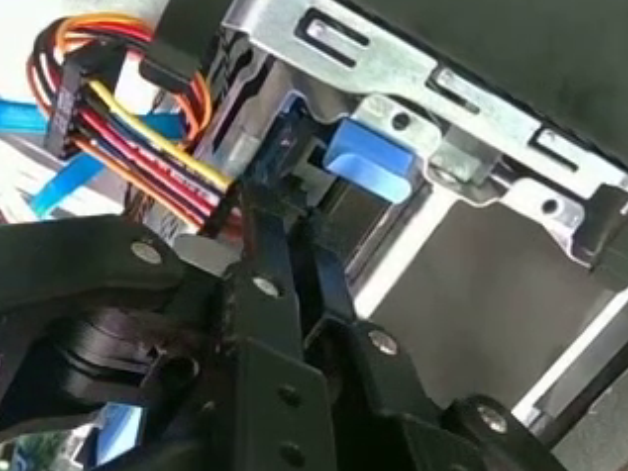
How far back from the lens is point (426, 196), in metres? approximately 0.163 metres
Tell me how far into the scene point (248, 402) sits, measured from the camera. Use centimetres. approximately 8.5 centimetres
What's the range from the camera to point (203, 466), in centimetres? approximately 8.2 centimetres
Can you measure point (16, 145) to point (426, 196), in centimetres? approximately 20.0 centimetres
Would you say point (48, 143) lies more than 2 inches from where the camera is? yes
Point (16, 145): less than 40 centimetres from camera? yes
